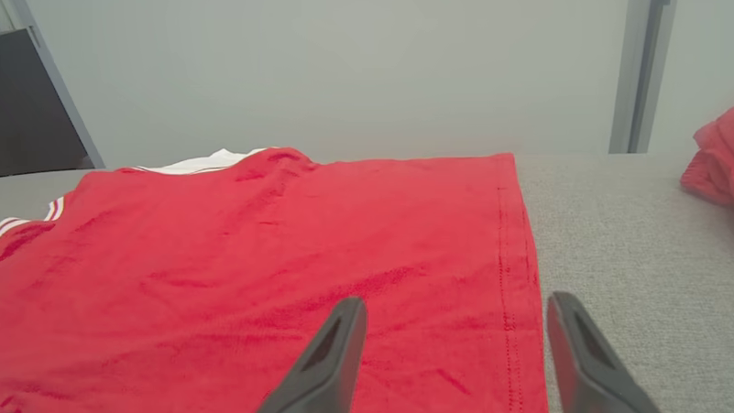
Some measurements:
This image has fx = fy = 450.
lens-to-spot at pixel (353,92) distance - 800mm.
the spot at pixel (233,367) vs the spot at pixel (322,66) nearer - The spot at pixel (233,367).
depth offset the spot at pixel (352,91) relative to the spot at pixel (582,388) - 725mm.
